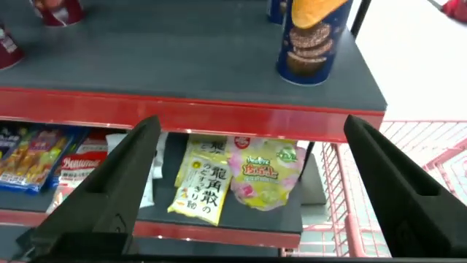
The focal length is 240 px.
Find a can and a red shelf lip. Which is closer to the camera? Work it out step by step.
Can: at (315, 23), depth ≈ 22.3 cm
Red shelf lip: at (78, 108), depth ≈ 27.8 cm
Depths: 22.3 < 27.8
Answer: can
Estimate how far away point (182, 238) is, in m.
0.611
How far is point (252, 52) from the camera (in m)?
0.332
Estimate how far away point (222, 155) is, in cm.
68.6
